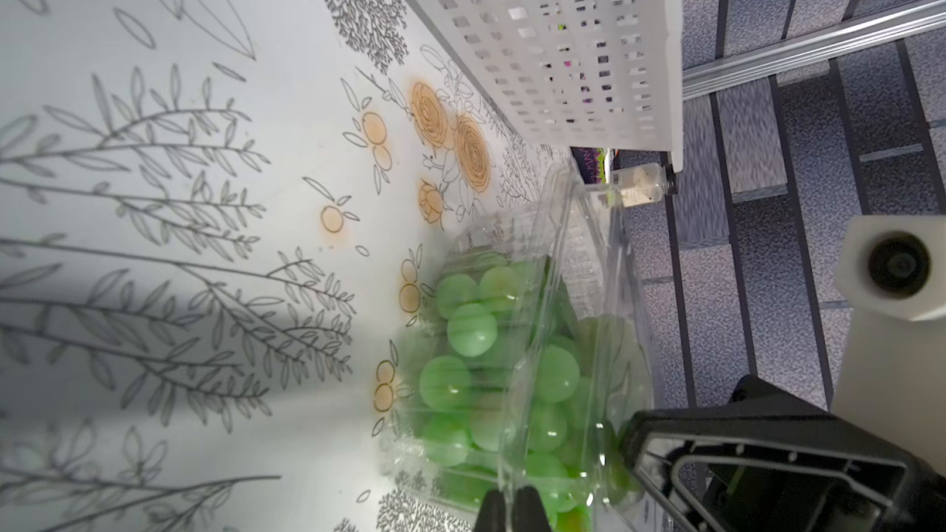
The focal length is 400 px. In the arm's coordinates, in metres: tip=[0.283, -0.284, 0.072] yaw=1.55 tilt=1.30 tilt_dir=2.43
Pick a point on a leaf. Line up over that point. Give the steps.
Leaf: pixel (204, 6)
Spot straight below the gripper: (338, 494)
Error right in the picture ≈ -0.066 m
Error up in the picture ≈ 0.106 m
Picture right, in the arm's axes = (cos(yaw), sin(yaw)) = (cos(1.55), sin(1.55)) = (0.021, 1.000)
Picture up, in the arm's axes = (-sin(yaw), cos(yaw)) = (-1.000, 0.021)
Move = error right × picture right + error up × picture up = -0.066 × (0.021, 1.000) + 0.106 × (-1.000, 0.021) = (-0.107, -0.064) m
Goal = tip + move = (0.283, -0.284) + (-0.107, -0.064) = (0.176, -0.348) m
Distance to move = √((-0.107)² + (-0.064)²) = 0.125 m
Lined up already (within 0.02 m)? 0.125 ≥ 0.02, so no
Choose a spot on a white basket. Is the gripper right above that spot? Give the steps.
White basket: pixel (555, 13)
Spot straight below the gripper: (338, 494)
Error right in the picture ≈ 0.012 m
Error up in the picture ≈ 0.161 m
Picture right, in the arm's axes = (cos(yaw), sin(yaw)) = (cos(1.55), sin(1.55)) = (0.021, 1.000)
Picture up, in the arm's axes = (-sin(yaw), cos(yaw)) = (-1.000, 0.021)
Move = error right × picture right + error up × picture up = 0.012 × (0.021, 1.000) + 0.161 × (-1.000, 0.021) = (-0.161, 0.015) m
Goal = tip + move = (0.283, -0.284) + (-0.161, 0.015) = (0.122, -0.269) m
Distance to move = √((-0.161)² + 0.015²) = 0.162 m
Lined up (within 0.02 m)? 0.162 ≥ 0.02, so no
